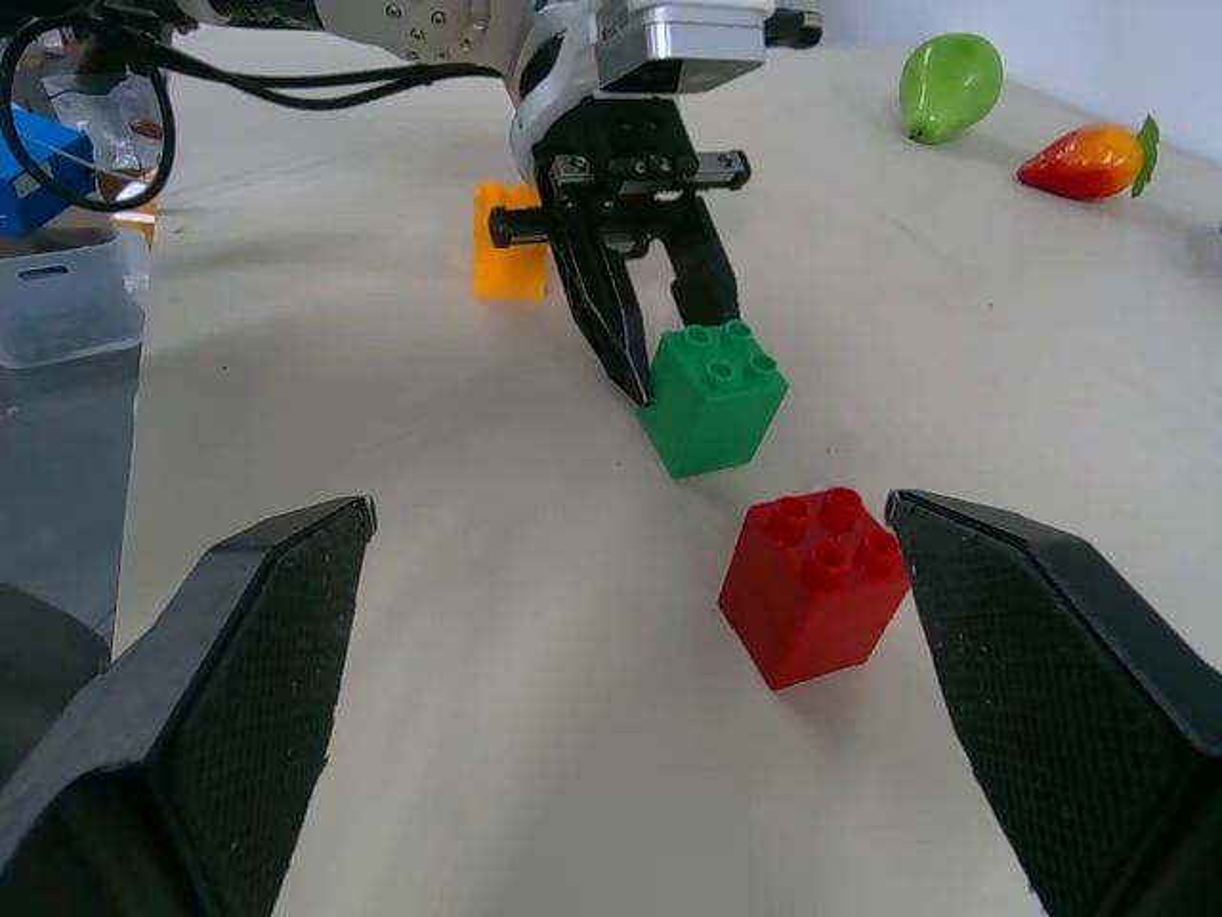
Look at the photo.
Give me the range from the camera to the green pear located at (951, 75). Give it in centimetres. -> The green pear located at (951, 75) lies at roughly 57.1 centimetres from the camera.
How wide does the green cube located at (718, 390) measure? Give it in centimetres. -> From the image, the width of the green cube located at (718, 390) is estimated at 5.1 centimetres.
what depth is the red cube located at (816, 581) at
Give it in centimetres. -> The distance between the lens and the red cube located at (816, 581) is 17.0 centimetres.
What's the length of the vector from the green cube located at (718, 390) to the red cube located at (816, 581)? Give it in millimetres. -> Between the green cube located at (718, 390) and the red cube located at (816, 581), the distance is 79 millimetres.
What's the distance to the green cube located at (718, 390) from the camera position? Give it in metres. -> The green cube located at (718, 390) is at a depth of 0.231 metres.
